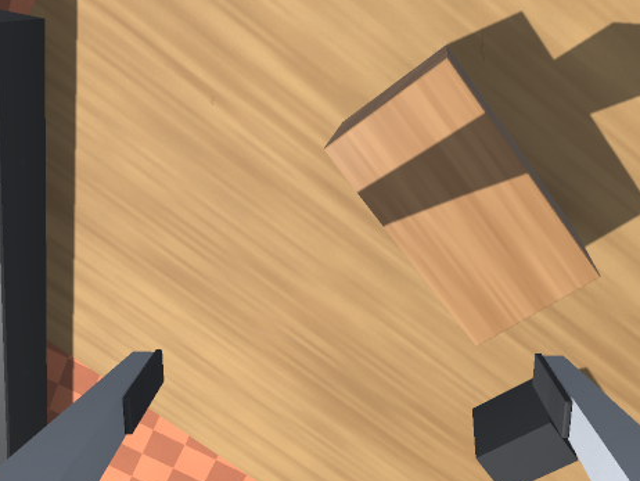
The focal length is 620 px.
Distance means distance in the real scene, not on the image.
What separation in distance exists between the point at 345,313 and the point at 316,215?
4.5cm

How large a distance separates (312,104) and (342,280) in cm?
7.3

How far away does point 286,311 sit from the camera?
0.267 meters

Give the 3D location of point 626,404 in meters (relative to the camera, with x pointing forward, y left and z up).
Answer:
(0.255, -0.129, -0.069)

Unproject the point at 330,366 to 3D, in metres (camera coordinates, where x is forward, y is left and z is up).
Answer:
(0.274, -0.005, -0.055)

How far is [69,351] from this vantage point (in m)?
0.296

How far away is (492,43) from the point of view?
21.1 cm

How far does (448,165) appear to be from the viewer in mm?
188

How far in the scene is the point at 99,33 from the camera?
236mm

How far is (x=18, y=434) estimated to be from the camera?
291 mm

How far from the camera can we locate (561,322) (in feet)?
0.809

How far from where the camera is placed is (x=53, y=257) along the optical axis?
0.912ft

